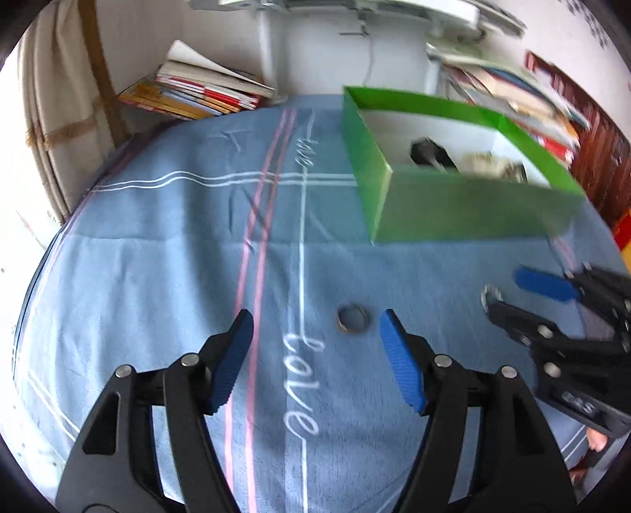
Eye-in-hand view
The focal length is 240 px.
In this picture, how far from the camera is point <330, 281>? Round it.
17 centimetres
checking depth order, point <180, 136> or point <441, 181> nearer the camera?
point <441, 181>
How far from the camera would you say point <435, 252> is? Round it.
19 centimetres
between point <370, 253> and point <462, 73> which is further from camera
point <462, 73>
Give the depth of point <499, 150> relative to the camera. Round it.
28 centimetres
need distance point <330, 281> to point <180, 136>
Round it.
37 centimetres
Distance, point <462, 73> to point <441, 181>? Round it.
36 centimetres
